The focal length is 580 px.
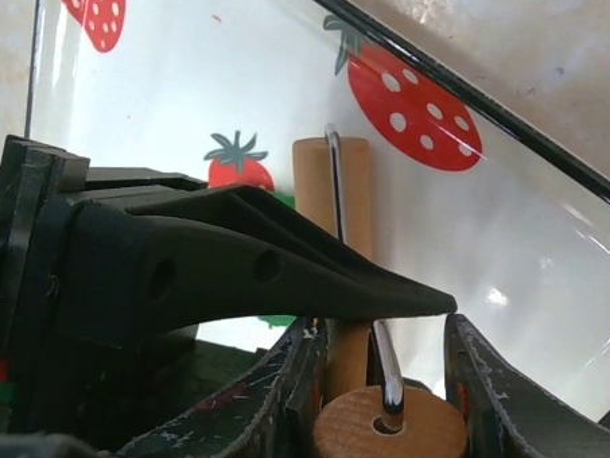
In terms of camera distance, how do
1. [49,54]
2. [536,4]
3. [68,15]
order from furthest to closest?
[49,54]
[68,15]
[536,4]

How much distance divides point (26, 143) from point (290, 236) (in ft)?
0.256

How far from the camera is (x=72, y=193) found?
111 mm

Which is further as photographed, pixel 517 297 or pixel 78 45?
pixel 78 45

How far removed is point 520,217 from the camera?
0.671ft

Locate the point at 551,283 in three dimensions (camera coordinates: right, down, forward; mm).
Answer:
(91, 20, 203)

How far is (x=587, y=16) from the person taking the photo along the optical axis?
0.571ft

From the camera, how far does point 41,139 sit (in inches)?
16.13

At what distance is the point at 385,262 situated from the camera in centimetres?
25.1

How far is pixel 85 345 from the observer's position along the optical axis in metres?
0.117

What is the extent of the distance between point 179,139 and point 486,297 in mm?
181

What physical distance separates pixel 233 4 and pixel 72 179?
0.184 m

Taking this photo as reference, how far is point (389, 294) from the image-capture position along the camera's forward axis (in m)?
0.167

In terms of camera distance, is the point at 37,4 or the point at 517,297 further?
the point at 37,4

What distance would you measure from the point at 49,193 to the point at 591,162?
6.29 inches

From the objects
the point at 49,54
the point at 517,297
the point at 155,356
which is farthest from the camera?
the point at 49,54

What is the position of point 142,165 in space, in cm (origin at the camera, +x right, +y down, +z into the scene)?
(-8.8, -3.5, 34.5)

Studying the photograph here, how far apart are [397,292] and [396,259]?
77 mm

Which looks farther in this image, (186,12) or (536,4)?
(186,12)

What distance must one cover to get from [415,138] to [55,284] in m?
0.156

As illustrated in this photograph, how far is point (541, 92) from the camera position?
0.190 meters

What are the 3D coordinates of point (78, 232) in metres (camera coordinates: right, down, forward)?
(-0.036, 0.001, 0.101)

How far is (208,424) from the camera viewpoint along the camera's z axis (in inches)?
3.05
